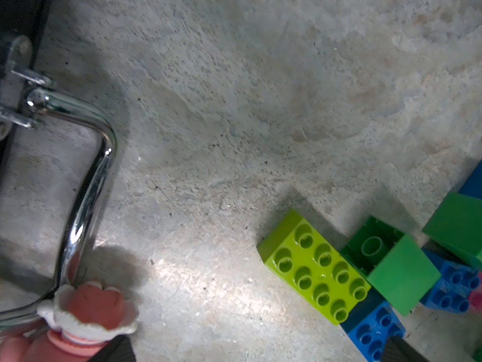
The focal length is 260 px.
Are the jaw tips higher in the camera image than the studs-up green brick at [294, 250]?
no
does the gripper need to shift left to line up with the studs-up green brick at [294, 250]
no
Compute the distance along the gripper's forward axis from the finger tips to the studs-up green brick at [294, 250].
5.1 cm
